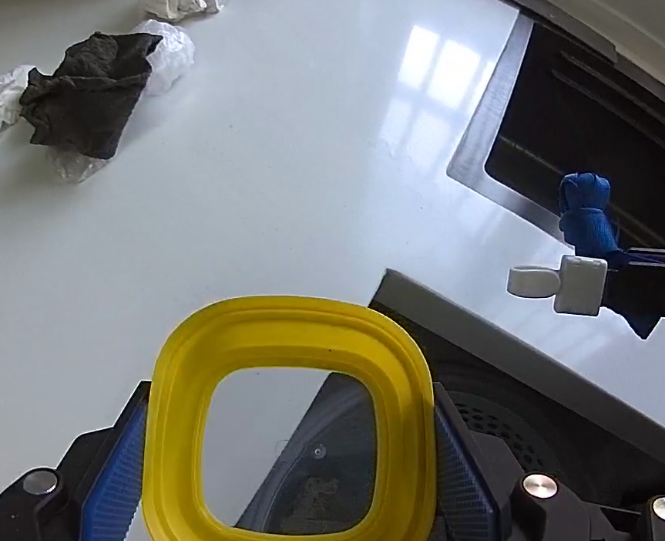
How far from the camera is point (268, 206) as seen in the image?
0.917 feet

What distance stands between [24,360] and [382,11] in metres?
0.453

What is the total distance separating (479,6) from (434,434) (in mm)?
564

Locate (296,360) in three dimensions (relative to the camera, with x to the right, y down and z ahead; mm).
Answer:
(-9, 24, 124)

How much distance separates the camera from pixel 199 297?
0.790ft

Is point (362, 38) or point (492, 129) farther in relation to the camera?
point (362, 38)

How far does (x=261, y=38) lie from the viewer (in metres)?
0.377

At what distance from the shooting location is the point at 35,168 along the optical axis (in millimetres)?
265

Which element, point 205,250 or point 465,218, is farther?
point 465,218

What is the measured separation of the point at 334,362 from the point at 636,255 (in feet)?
0.388

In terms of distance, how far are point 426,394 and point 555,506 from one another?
0.048 m

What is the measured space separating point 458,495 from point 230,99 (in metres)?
0.309

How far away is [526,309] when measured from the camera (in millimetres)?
275

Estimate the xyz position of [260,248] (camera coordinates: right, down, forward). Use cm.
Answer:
(-4.1, -1.3, 26.3)

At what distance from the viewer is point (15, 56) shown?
325 millimetres

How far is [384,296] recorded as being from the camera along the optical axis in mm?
292

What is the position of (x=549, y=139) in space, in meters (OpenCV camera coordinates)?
(0.328, -0.194, 0.638)

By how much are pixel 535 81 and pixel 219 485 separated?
63.4cm

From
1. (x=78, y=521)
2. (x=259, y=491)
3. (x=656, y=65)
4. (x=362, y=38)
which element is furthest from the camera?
(x=656, y=65)

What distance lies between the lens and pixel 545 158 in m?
0.661

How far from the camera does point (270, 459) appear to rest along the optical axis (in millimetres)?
205

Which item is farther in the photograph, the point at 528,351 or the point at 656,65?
the point at 656,65

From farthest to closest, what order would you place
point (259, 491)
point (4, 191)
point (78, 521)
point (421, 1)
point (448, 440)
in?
point (421, 1) > point (4, 191) > point (259, 491) > point (448, 440) > point (78, 521)
